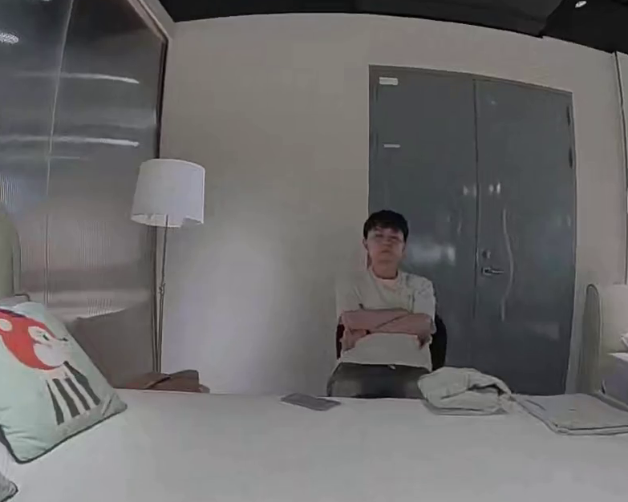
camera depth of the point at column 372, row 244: 6.4 feet
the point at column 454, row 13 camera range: 9.5 feet
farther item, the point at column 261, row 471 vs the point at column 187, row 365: the point at column 187, row 365
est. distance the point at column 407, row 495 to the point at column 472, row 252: 7.9 feet
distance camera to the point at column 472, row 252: 9.3 feet
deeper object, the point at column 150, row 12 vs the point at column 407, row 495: the point at column 150, row 12
